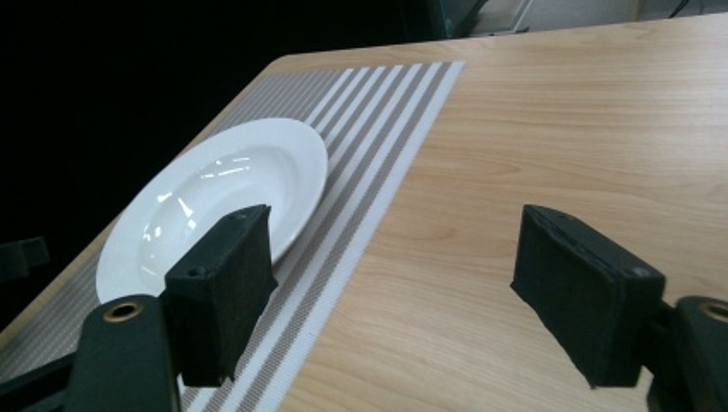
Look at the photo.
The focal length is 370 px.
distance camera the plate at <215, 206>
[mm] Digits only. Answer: 350
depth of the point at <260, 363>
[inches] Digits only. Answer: 9.2
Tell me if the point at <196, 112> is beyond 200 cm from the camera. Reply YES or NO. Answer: NO
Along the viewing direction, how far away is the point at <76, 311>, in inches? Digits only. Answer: 13.4
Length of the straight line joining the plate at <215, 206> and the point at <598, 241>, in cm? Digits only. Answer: 33.1
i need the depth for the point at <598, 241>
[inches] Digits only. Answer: 3.0
